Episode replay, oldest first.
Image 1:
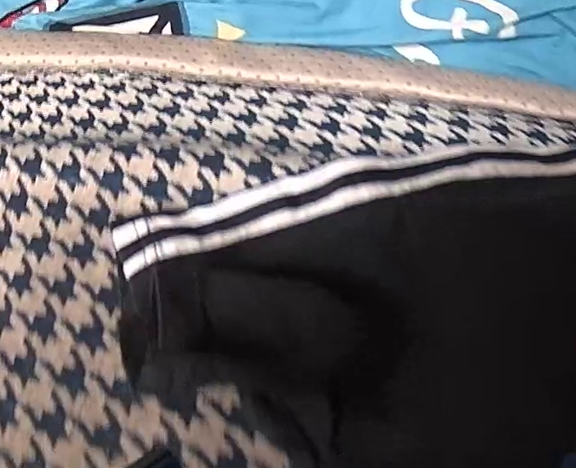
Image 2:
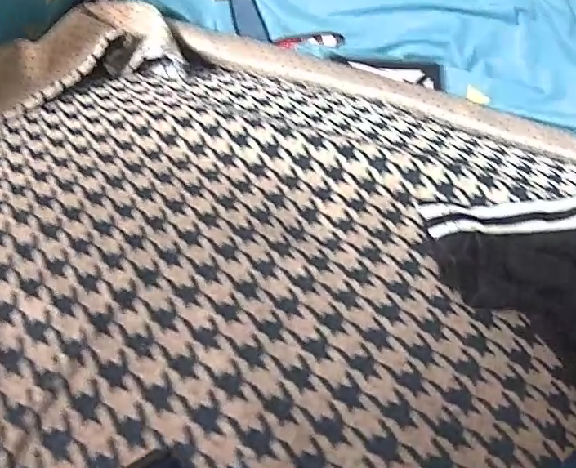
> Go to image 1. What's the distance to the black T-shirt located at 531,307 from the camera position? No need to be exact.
10 inches
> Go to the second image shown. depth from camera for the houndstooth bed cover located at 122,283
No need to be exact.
12 inches
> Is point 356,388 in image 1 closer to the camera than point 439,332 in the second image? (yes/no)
yes
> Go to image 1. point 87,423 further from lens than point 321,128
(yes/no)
no
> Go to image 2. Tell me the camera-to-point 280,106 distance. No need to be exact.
20 inches
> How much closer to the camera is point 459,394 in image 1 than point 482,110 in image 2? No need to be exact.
12 inches
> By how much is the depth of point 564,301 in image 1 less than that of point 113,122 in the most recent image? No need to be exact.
9 inches
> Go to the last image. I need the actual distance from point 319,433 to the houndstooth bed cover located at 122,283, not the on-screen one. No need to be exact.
5 inches
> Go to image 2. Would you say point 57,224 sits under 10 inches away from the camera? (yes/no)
no
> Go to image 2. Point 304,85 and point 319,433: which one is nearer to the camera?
point 319,433
